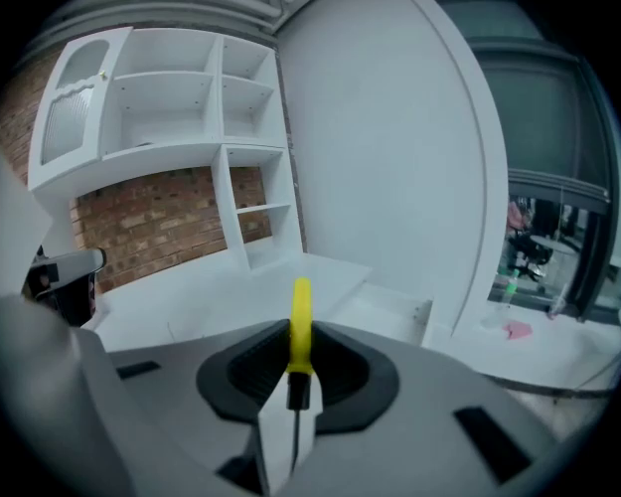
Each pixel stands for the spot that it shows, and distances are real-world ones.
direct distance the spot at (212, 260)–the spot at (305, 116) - 99.5 cm.
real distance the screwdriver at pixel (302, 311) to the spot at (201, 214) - 78.6 cm.
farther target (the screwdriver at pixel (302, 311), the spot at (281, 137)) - The spot at (281, 137).
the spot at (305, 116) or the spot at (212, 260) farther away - The spot at (305, 116).
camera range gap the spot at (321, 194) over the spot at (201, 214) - 24.1 cm.
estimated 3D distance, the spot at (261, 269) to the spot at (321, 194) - 57.3 cm.
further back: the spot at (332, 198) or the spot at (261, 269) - The spot at (332, 198).
